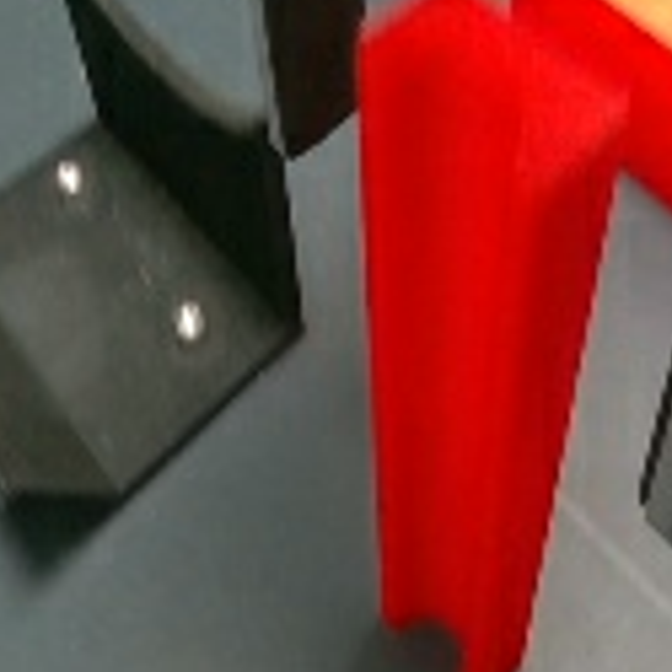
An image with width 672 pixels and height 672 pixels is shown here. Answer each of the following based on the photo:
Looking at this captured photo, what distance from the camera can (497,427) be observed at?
14.8 cm

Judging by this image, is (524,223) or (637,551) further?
(637,551)

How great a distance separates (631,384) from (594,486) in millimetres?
36

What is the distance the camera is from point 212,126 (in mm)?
270

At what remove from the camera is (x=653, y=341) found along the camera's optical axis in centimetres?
29.1

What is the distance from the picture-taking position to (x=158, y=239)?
322mm

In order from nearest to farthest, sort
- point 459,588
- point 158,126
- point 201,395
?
point 459,588 → point 201,395 → point 158,126

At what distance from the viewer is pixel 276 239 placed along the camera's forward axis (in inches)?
10.83

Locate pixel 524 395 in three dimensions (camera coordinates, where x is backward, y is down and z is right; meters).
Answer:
(-0.144, 0.008, 0.033)

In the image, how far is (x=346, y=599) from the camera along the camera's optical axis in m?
0.253

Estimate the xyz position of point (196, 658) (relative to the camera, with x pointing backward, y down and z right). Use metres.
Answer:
(-0.247, 0.071, -0.041)

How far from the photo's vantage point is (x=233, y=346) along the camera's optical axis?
0.296 meters

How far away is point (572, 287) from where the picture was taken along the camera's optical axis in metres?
0.138

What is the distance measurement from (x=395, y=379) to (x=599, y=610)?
10.8 cm

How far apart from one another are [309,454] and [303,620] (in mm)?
45

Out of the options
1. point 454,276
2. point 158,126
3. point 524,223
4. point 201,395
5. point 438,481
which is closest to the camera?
point 524,223

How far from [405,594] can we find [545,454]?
8.2cm

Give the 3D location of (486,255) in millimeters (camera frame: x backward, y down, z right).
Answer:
(-149, -11, 27)

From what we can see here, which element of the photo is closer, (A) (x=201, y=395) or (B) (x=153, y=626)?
(B) (x=153, y=626)

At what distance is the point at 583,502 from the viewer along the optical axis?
0.859 feet

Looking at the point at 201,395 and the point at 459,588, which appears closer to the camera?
the point at 459,588

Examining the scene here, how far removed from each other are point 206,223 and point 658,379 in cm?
16.6

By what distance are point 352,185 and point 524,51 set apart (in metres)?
0.210
